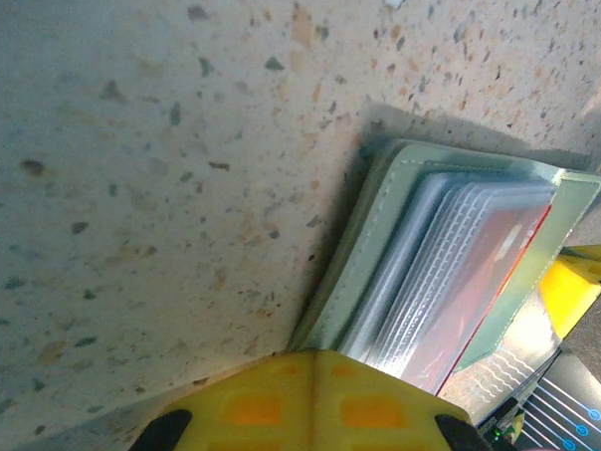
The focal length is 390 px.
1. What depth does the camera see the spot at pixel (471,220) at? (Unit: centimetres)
8.4
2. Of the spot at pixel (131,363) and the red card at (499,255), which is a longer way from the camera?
red card at (499,255)
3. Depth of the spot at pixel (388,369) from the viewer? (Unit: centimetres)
9.9
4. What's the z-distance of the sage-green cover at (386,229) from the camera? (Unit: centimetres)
8.1
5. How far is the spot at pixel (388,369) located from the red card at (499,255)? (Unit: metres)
0.043
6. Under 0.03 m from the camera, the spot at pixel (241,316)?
no
